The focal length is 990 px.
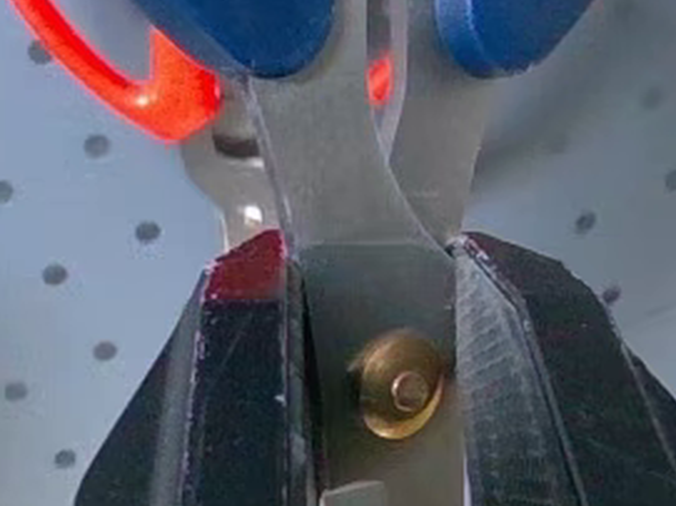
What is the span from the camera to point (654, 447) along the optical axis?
7.0 cm

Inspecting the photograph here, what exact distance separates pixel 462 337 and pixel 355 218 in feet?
0.05

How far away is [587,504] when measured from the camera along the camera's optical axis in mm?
66

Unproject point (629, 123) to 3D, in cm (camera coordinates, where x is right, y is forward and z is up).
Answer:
(7.8, 26.4, 3.5)

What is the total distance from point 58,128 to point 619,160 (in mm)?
148

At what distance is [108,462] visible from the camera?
7.0 cm

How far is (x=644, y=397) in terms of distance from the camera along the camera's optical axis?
74 mm

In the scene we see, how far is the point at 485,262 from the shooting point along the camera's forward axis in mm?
92

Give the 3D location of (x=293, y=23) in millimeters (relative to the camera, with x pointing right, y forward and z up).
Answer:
(-4, 88, 21)

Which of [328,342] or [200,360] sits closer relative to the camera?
[200,360]

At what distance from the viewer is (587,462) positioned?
0.07 meters

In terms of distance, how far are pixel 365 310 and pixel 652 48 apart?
185 millimetres

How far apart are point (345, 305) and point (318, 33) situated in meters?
0.03

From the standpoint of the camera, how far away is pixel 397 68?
9.7 cm

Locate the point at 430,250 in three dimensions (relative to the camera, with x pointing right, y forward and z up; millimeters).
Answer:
(9, 98, 0)

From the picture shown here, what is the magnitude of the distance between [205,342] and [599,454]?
0.098 feet

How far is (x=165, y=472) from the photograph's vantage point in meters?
0.07

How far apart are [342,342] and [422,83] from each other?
2.7cm

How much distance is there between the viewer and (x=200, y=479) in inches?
2.58
